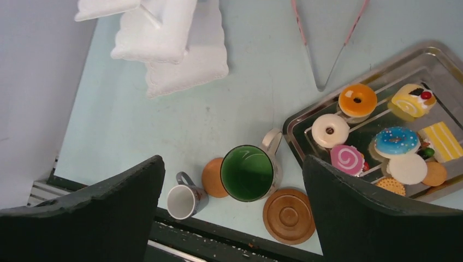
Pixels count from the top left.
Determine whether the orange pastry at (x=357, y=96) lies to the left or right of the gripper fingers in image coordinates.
right

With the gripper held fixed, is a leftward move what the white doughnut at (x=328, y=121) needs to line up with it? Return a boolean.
true

